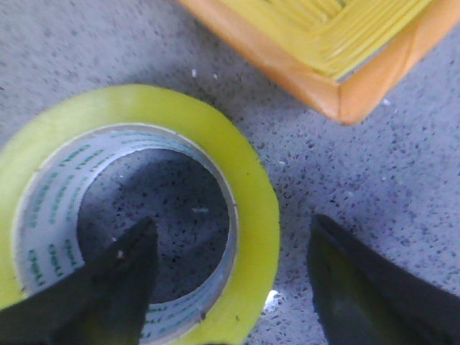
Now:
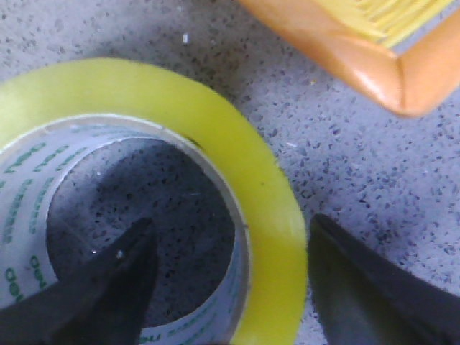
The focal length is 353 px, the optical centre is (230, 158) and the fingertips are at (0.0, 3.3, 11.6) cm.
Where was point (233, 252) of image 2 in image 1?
[227, 241]
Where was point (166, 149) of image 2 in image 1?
[175, 158]
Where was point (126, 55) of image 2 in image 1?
[148, 84]
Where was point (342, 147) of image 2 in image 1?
[316, 158]
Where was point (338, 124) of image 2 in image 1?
[313, 140]
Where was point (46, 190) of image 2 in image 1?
[80, 187]
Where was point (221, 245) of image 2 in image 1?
[218, 235]
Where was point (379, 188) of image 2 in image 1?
[346, 191]
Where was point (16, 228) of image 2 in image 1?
[57, 214]
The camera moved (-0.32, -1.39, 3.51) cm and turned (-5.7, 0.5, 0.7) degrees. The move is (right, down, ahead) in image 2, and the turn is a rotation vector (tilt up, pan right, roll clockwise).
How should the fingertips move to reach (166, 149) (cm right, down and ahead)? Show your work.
Match in image 1: (175, 158)
Lens distortion: small
With the camera's turn undone = (175, 158) rotated by (5.7, -0.5, -0.7) degrees = (171, 123)
Disparity in y = 123 - 149 = -26 px
Pixels from centre = 123 - 158 = -35 px
Depth = (focal length × move down - pixels from centre × move ahead) / disparity = (353 × (-1.39) - (-35) × 3.51) / (-26) = (-490.67 - (-122.85)) / (-26) = -367.82 / (-26) = 14.1 cm
Right of the camera = (x - centre x) × depth / focal length = (166 - 230) × 14.1 / 353 = -2.6 cm
Down from the camera = (y - centre y) × depth / focal length = (149 - 158) × 14.1 / 353 = -0.4 cm
Offset = (right, down, depth) - fingertips = (-2.6, -0.4, 14.1) - (0.0, 3.3, 11.6) = (-2.6, -3.7, 2.5) cm
Between the fingers? no
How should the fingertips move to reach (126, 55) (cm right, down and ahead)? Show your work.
Match in image 1: (148, 84)
Lens distortion: small
With the camera's turn undone = (148, 84) rotated by (5.7, -0.5, -0.7) degrees = (141, 47)
Disparity in x = 141 - 126 = 15 px
Pixels from centre = 141 - 230 = -89 px
Depth = (focal length × move right - pixels from centre × move ahead) / disparity = (353 × (-0.32) - (-89) × 3.51) / 15 = (-112.96 - (-312.39)) / 15 = 199.43 / 15 = 13.3 cm
Right of the camera = (x - centre x) × depth / focal length = (126 - 230) × 13.3 / 353 = -3.9 cm
Down from the camera = (y - centre y) × depth / focal length = (55 - 158) × 13.3 / 353 = -3.9 cm
Offset = (right, down, depth) - fingertips = (-3.9, -3.9, 13.3) - (0.0, 3.3, 11.6) = (-3.9, -7.2, 1.7) cm
Between the fingers? no
